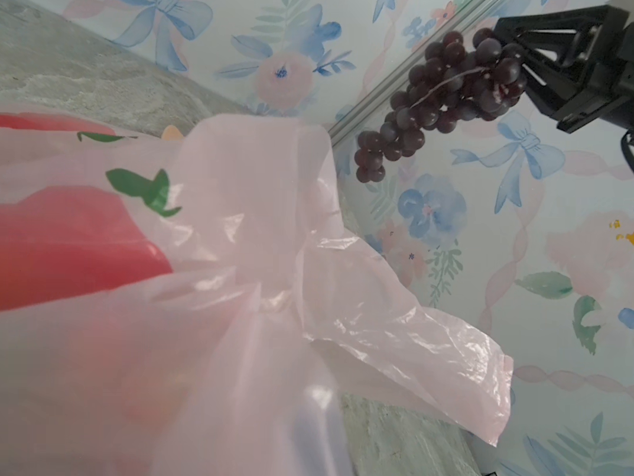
The scene depth at point [204, 55] is 64.2 centimeters.
The distance of point [383, 444] from point [204, 55] is about 61.1 centimeters.
Of point [270, 6] and point [383, 444], the one in front from the camera's view is point [383, 444].
From the viewpoint of this photo, point [528, 377] is 73.2 centimeters away.
Depth-wise, point [424, 257] exceeds point [559, 239] by 14.4 centimeters.
Measured from the camera, point [373, 432] is 53.3 centimeters away.
A string stretched from point [373, 432] to point [559, 239] would measure 46.7 centimeters.
